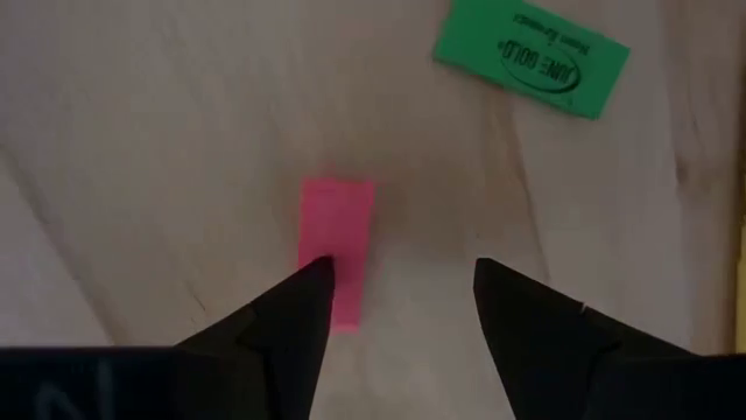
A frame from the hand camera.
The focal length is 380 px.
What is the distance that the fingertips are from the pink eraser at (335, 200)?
0.032 m.
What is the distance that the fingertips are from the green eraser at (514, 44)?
0.069 m.
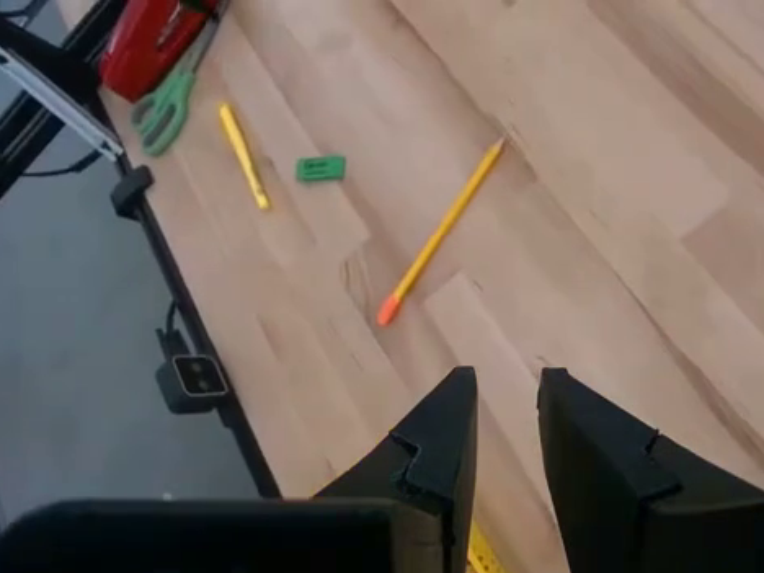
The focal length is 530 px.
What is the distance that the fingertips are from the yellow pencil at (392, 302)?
0.335 m.
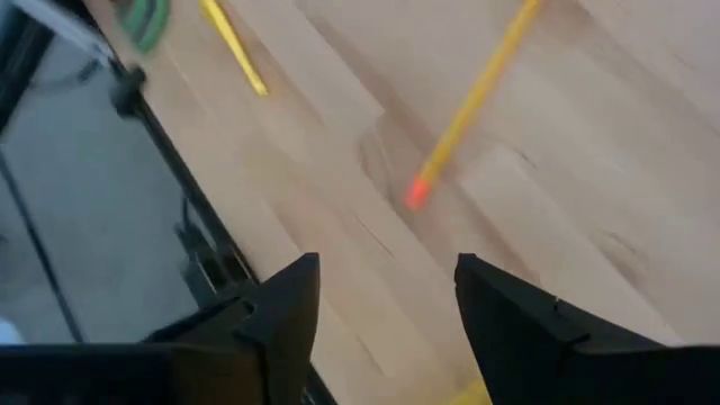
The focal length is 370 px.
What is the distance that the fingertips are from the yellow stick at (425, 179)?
0.181 m.
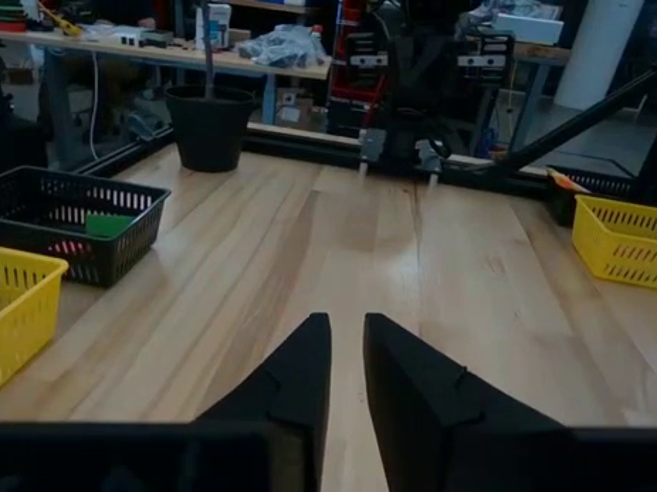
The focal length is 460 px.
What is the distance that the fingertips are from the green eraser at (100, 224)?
0.389 m.
